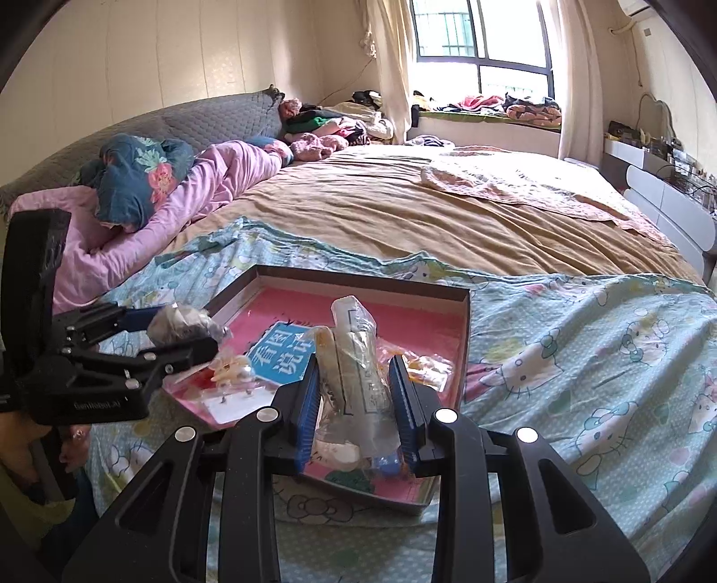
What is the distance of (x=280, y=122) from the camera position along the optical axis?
1815mm

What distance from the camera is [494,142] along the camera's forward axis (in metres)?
2.066

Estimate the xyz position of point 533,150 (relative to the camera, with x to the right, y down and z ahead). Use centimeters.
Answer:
(165.1, -135.6, 189.9)

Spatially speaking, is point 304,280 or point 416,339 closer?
point 416,339

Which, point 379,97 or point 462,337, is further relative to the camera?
point 379,97

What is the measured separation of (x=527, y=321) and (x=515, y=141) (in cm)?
258.9

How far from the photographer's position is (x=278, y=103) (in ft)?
5.741

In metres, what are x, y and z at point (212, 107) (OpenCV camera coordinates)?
(-0.950, -1.247, 1.324)

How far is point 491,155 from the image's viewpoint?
1120mm

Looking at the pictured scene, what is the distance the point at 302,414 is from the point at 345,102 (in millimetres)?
2705

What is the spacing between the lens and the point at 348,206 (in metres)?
0.660

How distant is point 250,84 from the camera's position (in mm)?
1643

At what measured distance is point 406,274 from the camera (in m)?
0.352

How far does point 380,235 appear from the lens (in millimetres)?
514

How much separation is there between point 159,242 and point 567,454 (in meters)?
0.886

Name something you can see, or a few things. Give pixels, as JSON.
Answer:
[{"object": "slim clear packet", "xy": [359, 359]}]

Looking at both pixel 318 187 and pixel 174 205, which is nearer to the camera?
pixel 174 205

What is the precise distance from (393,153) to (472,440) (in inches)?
56.37
